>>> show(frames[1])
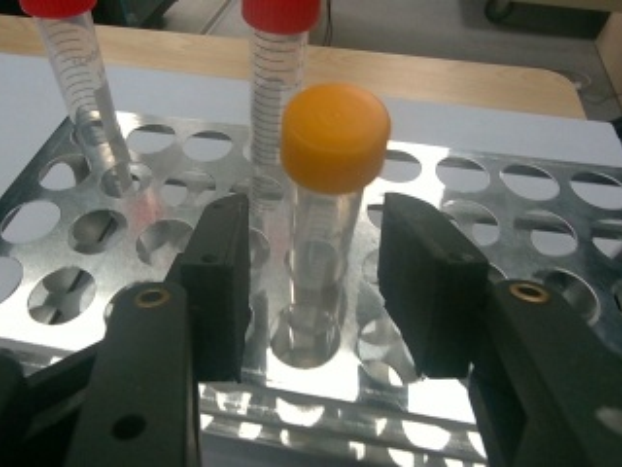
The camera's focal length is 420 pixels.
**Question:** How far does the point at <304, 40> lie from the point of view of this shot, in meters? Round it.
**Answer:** The camera is 0.12 m from the point at <304, 40>.

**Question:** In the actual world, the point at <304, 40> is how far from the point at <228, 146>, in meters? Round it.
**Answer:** I get 0.06 m.

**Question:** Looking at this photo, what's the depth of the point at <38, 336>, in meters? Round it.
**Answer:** It's roughly 0.11 m from the lens.

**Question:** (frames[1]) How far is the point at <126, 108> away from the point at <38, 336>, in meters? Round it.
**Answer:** About 0.23 m, straight-line.

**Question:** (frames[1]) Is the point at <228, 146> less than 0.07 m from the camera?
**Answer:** no

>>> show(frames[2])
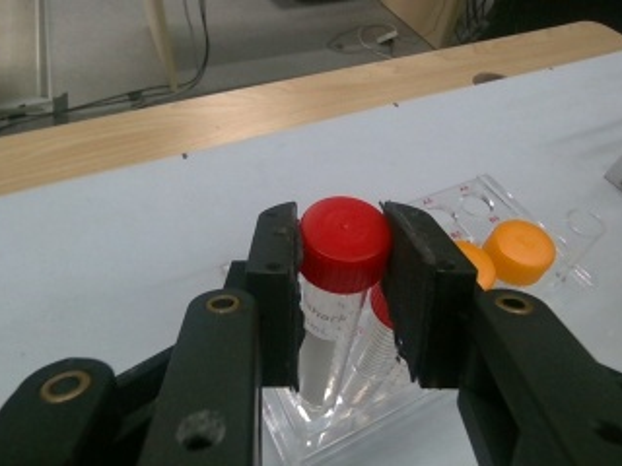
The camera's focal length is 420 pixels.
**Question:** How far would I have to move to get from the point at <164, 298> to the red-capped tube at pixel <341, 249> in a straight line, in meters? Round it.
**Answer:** roughly 0.19 m

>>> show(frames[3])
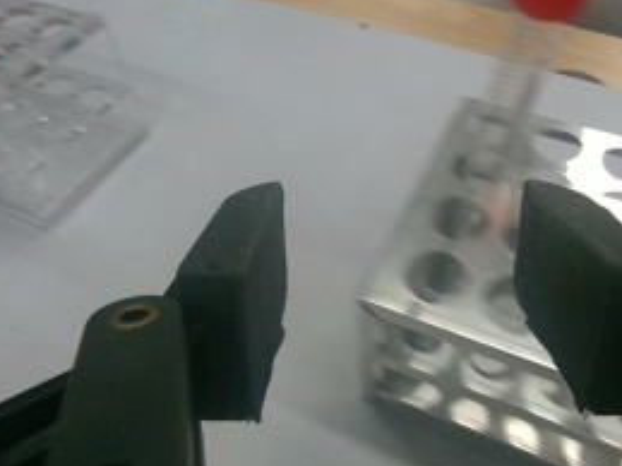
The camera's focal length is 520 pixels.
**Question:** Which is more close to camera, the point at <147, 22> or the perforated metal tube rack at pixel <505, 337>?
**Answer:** The perforated metal tube rack at pixel <505, 337> is nearer the lens.

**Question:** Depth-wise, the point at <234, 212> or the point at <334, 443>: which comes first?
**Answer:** The point at <234, 212>, by the look of it.

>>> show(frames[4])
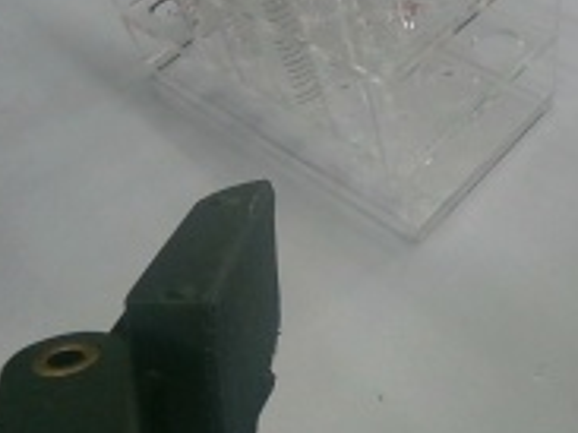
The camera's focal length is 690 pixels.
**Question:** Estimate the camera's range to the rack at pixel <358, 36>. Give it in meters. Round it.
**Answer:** It's about 0.19 m away.

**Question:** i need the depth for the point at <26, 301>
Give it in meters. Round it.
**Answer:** 0.25 m from the camera.

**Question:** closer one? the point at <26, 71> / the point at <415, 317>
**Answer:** The point at <415, 317>.

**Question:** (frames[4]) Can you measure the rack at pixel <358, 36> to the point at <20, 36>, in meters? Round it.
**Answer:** I'd say 0.22 m.

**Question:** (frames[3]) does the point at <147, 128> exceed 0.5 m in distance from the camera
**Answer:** no

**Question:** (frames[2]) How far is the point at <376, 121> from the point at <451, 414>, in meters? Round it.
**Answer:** Looks like 0.25 m.

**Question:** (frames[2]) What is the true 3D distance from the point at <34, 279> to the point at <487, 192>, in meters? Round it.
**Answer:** I get 0.27 m.

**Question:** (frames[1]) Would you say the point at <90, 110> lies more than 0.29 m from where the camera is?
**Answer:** no

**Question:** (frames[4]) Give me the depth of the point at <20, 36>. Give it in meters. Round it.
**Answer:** Depth: 0.35 m.

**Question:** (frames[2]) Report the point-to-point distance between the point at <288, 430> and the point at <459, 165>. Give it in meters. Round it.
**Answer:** The distance is about 0.25 m.

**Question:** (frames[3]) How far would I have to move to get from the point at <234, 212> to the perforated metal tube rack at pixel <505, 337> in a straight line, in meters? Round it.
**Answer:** About 0.08 m apart.

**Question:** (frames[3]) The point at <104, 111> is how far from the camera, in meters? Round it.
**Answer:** It's about 0.29 m away.

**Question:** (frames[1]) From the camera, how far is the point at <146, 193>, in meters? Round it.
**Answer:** Maybe 0.14 m.

